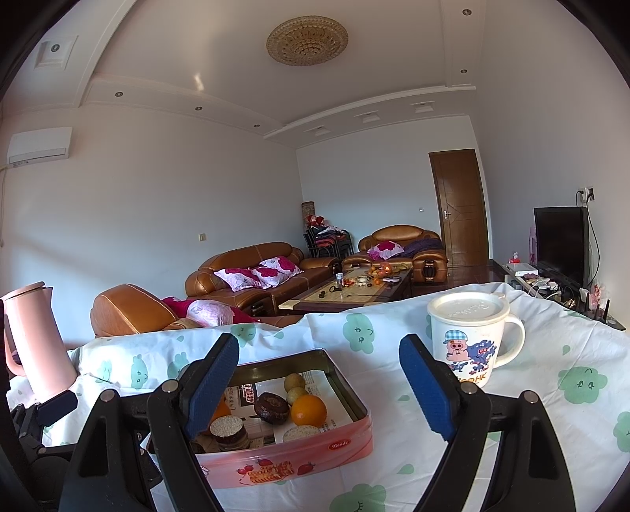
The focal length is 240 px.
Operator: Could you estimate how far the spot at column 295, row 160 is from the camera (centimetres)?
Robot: Around 467.6 cm.
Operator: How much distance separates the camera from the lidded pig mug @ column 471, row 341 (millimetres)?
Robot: Around 195 mm.
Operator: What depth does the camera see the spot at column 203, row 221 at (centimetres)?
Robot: Around 279.5 cm.
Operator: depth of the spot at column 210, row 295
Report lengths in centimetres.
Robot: Around 227.3 cm.
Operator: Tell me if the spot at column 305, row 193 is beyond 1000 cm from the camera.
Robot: Nope.
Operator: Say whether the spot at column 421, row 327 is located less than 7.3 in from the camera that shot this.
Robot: Nope.
